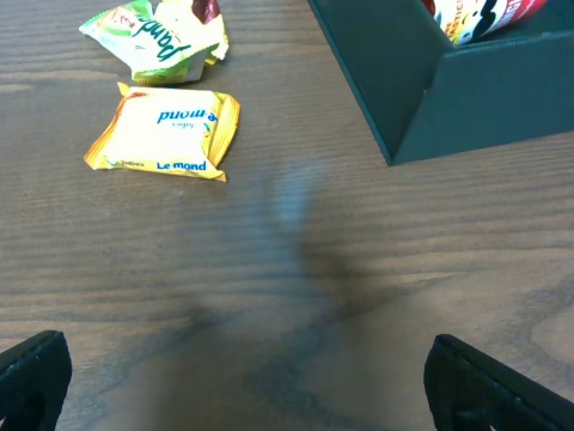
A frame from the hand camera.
Query: Quick one, camera's view: which side of the green packet near (x=163, y=48) is closer to the gripper, left or right?
Result: Right
Query: In a top-bottom mirrored copy of this photo, which side shows the yellow packet near (x=168, y=133), right or left?
Result: Left
Query: In the camera view, is neither 'the gripper is right of the green packet near (x=163, y=48)' nor 'the green packet near (x=163, y=48) is left of the gripper' false?
Result: Yes
Query: When listing objects in order starting from the image's left edge, does the yellow packet near (x=168, y=133) come before or after the gripper?
Result: Before
